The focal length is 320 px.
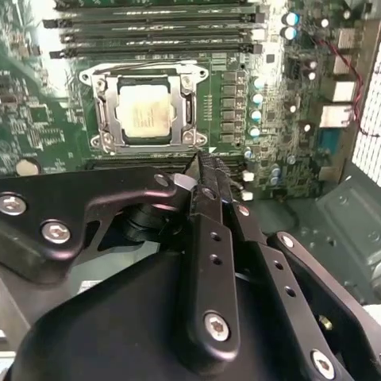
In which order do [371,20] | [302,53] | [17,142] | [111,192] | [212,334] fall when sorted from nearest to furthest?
[212,334]
[111,192]
[371,20]
[302,53]
[17,142]

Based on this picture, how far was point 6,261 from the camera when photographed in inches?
2.60

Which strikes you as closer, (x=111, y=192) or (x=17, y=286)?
(x=17, y=286)

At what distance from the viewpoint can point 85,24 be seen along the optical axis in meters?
0.23

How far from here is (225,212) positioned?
0.12m

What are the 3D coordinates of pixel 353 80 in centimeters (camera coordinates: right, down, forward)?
(12.0, -8.1, 23.1)

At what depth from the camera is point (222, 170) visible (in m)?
0.15

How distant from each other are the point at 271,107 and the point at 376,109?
0.08m

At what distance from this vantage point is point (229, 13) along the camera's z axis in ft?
0.75

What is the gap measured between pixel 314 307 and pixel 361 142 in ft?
0.59

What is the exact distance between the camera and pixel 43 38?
0.24 meters

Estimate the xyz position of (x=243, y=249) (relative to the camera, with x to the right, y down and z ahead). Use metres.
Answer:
(0.017, 0.019, 0.103)

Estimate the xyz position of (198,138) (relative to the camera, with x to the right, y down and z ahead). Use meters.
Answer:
(0.007, -0.045, 0.277)

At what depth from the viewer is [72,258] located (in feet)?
0.22

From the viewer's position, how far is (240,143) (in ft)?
0.92

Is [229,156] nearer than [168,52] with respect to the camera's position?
No

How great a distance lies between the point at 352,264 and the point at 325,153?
11.5cm

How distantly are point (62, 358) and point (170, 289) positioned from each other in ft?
0.10

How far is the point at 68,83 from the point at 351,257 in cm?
24.6

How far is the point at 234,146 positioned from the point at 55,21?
0.563ft

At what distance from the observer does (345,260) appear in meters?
0.21

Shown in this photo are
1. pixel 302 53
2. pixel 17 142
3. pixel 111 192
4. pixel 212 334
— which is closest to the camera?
pixel 212 334

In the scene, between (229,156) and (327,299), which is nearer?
(327,299)
